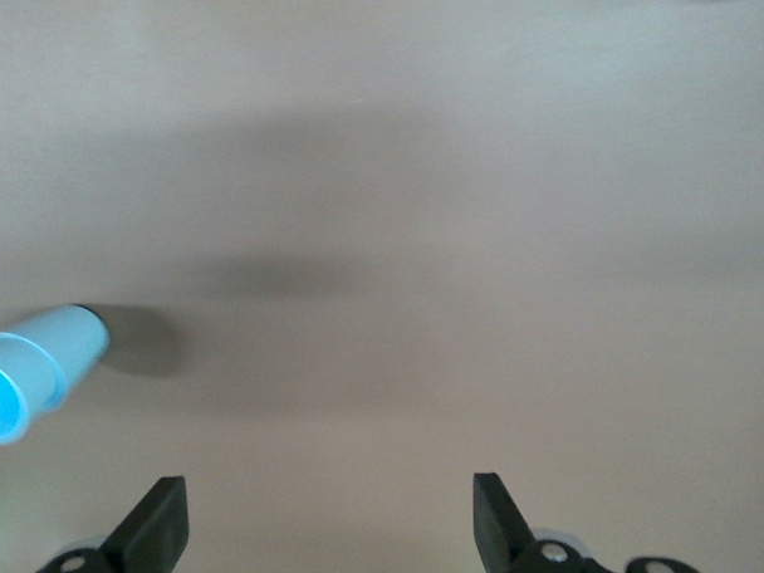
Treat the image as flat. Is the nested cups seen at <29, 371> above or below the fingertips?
The nested cups seen at <29, 371> appears above the fingertips in the image.
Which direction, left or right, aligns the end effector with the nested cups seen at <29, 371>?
Hmm, left.
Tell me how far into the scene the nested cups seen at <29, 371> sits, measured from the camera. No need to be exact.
I'd say 15 inches.
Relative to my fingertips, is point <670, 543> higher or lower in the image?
In the image, point <670, 543> appears lower than the fingertips.
